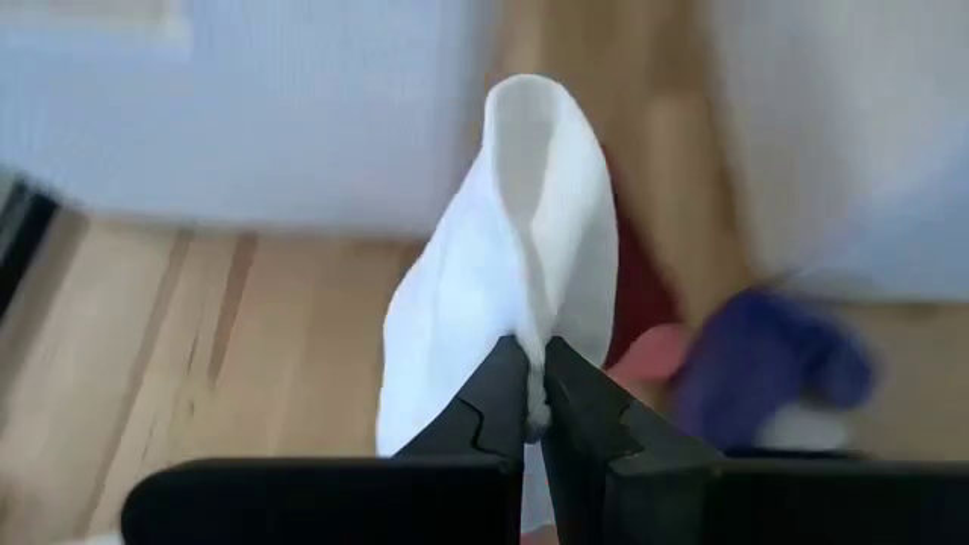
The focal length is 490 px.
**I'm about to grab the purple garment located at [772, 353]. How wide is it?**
about 6.8 centimeters

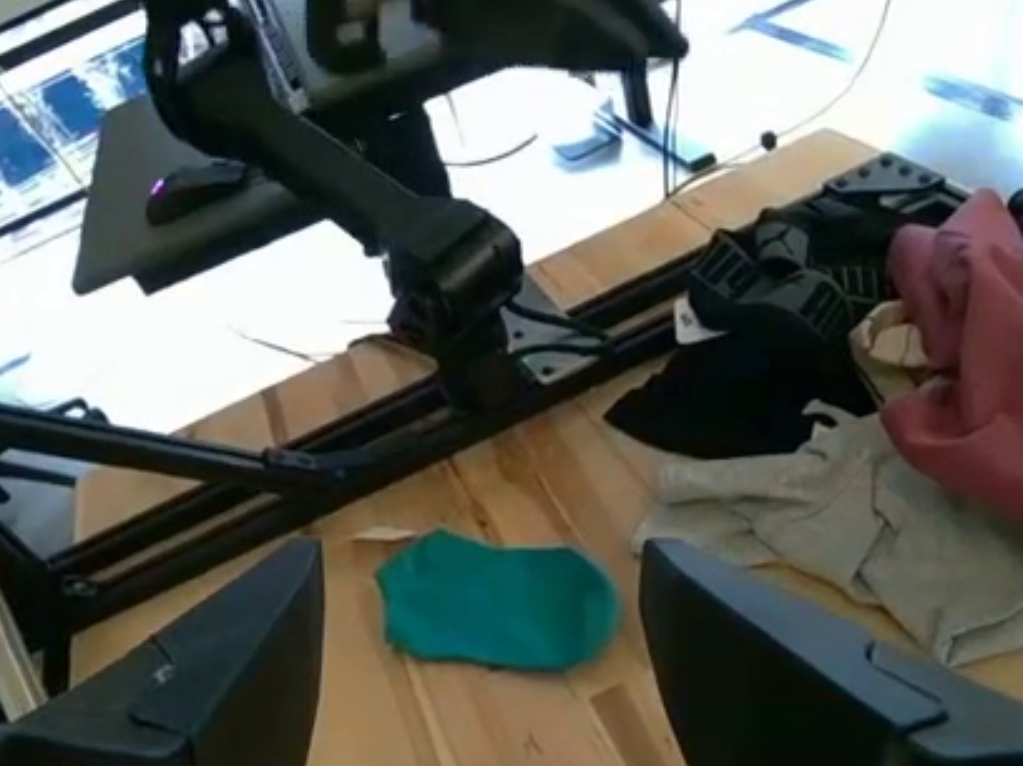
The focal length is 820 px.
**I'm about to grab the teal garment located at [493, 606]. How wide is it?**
about 7.4 centimeters

